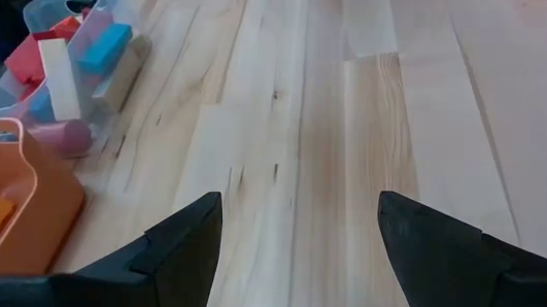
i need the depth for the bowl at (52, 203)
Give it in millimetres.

251 millimetres

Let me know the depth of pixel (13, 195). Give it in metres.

0.315 metres

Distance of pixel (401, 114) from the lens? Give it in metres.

0.236 metres

